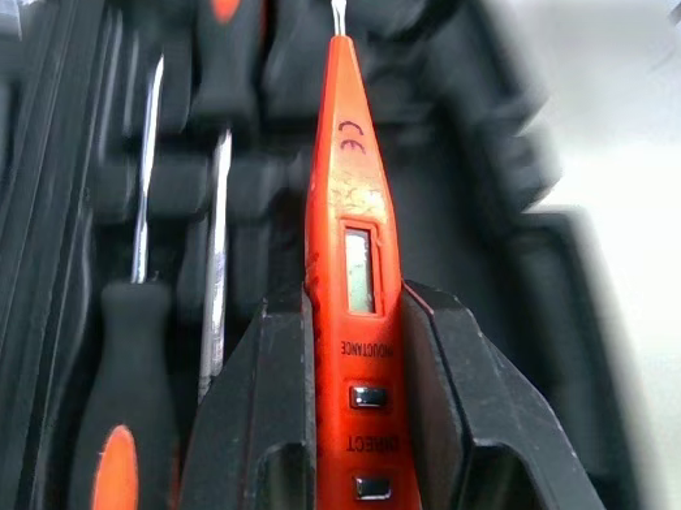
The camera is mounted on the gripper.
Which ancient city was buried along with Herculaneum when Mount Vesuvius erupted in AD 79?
Pompeii was buried in that eruption.

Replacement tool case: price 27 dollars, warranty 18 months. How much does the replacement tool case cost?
The replacement tool case costs 27 dollars.

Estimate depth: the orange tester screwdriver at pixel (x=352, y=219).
9.6 cm

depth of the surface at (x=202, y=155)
15.3 cm

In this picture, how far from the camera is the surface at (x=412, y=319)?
8.2 cm

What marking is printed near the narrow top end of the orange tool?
A CE mark.

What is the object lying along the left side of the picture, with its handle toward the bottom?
It is a screwdriver with a black and orange handle.

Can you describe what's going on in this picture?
A dark gripper is holding a bright orange tool with a small display window and two metallic buttons. Behind it is a black molded case holding screwdrivers with black and orange handles. A pale surface is visible to the right of the case.

